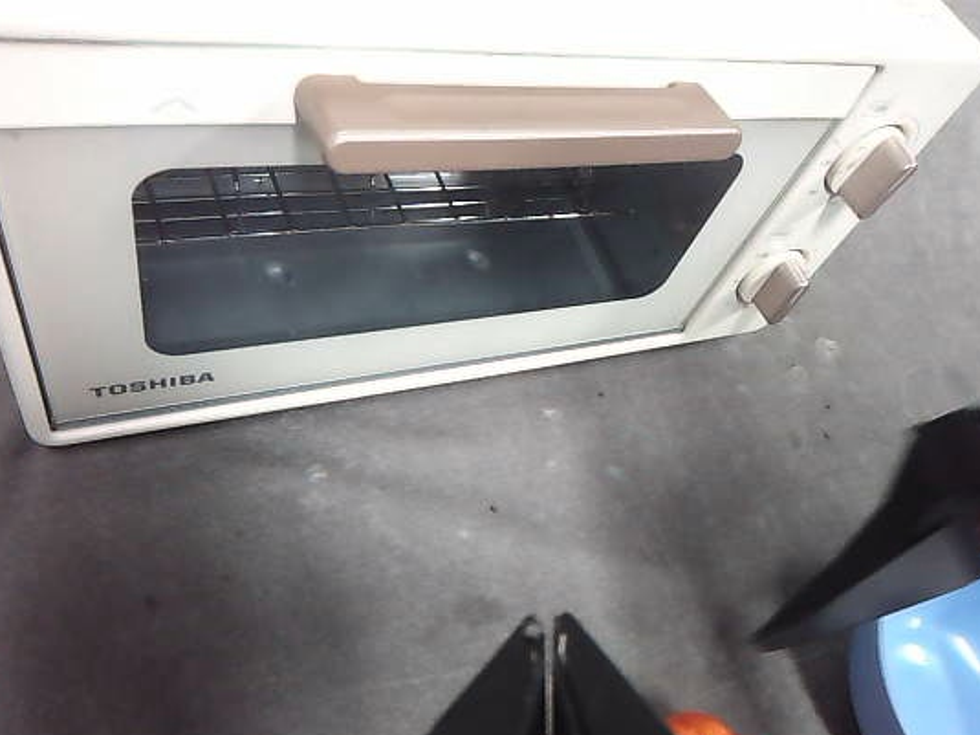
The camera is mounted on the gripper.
Could you work out how far sideways the hand has to go to line up with the bowl @ (975, 732)? Say it as you would aloud. Right by twenty-one centimetres
How much more forward travel do the fingers need to be level with the steamer @ (63, 237)? Say it as you would aloud. Thirteen centimetres
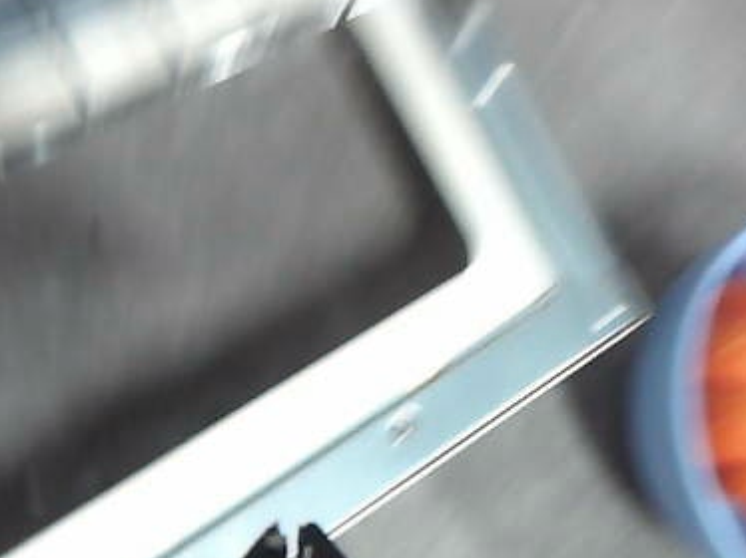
Could you work out how far sideways the hand has to go to line up with the bowl @ (679, 453)? Say it as you would aloud. Right by eleven centimetres
How much more forward travel do the fingers need to be level with the bowl @ (679, 453)? Say it as you would aloud. Thirteen centimetres
